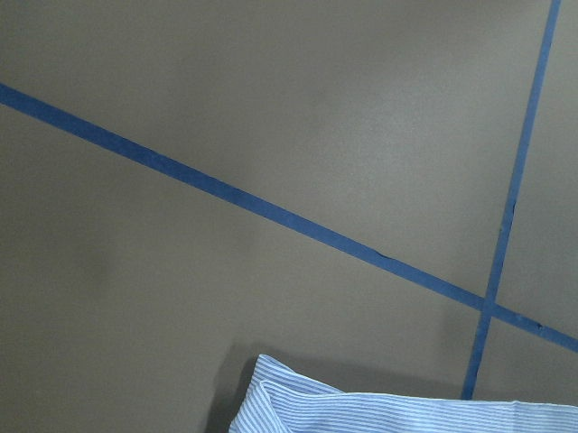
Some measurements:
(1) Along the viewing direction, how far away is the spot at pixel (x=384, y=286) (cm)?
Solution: It's 28.3cm away.
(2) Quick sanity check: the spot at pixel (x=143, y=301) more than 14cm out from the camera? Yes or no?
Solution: yes
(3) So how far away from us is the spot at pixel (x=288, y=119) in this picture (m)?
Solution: 0.274m, roughly.
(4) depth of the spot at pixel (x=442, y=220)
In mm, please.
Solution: The depth is 304mm.
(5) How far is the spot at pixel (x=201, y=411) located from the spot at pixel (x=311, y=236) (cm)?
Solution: Best guess: 12.1cm.
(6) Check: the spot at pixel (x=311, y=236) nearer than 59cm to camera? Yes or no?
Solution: yes
